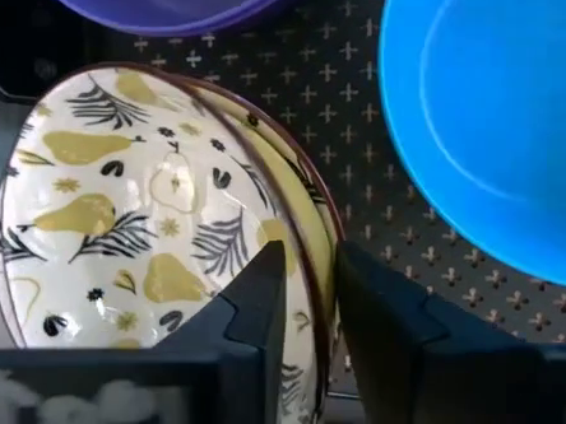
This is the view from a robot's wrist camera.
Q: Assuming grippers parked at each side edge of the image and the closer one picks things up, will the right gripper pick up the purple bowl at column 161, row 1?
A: No.
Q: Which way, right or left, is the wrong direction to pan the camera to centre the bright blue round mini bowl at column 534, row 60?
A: Left.
